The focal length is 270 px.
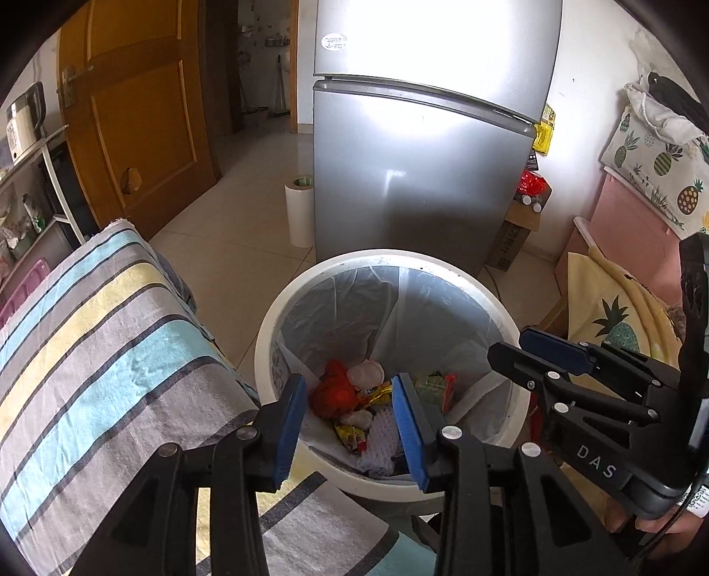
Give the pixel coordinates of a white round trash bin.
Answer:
[275,310]

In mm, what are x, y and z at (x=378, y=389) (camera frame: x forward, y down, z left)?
(351, 106, -35)

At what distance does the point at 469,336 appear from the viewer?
290 millimetres

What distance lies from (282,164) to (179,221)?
796 mm

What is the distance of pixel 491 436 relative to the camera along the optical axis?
0.619ft

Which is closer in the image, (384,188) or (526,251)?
(384,188)

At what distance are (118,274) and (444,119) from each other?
57.8 centimetres

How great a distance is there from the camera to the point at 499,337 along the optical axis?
0.811ft

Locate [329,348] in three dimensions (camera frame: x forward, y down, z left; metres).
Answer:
(0.354, 0.050, 0.028)

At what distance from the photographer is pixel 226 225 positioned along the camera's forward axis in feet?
3.60

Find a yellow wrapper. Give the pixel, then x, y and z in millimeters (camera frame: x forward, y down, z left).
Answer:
[377, 395], at (346, 112, -34)

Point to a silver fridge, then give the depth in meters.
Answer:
[421,155], 0.491 meters

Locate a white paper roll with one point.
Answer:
(299, 211)

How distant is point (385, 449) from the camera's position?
0.880 feet

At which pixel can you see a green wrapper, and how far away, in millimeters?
[432,386], 306 millimeters

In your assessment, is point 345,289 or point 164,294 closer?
point 164,294

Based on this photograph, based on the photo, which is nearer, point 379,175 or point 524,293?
point 379,175

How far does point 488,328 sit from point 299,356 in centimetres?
20.5

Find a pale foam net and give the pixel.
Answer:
(381, 439)

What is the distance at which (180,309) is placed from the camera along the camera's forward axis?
7.77 inches

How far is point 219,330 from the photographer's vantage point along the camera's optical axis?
30.05 inches

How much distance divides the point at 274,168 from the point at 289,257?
933mm

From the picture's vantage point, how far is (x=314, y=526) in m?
0.10
